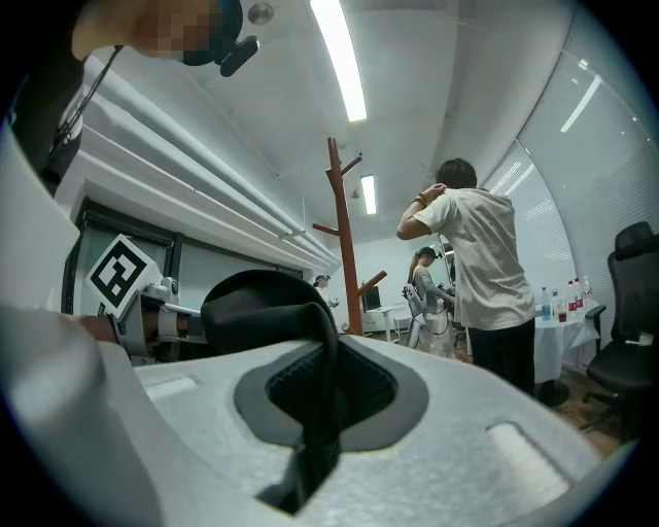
### From the spot at 313,266, how far is the spot at 391,200?
1) 279 cm 2) 160 cm
1) 279 cm

### Is the spot at 334,143 in excess of 20 cm from the lens?
1) Yes 2) No
1) Yes

### what depth is the spot at 313,266 at
1) 251 cm 2) 364 cm
2) 364 cm

